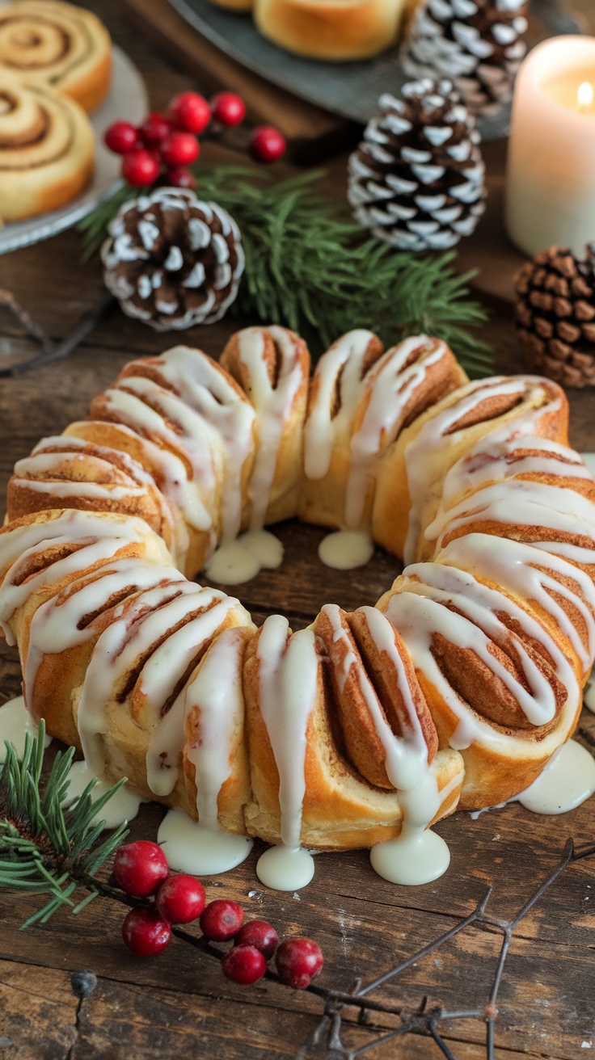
State how much farther from the camera the small pine cone @ x=418, y=170 is than the surface at x=504, y=472.
Answer: 11.6 centimeters farther.
State how much farther from the camera the surface at x=423, y=156 is than the berry sprig @ x=211, y=918.
Answer: 18.8 centimeters farther.
State how much farther from the camera the surface at x=456, y=136 is than the surface at x=143, y=879.
Answer: 19.1 centimeters farther.
How far away from the viewer does the glossy icing drip @ x=286, y=738 sit?
Answer: 54.6 centimeters, roughly.
Compute the norm of the vector from the berry sprig @ x=211, y=918 to the glossy icing drip @ x=286, y=738.
Answer: ~6.0 centimeters
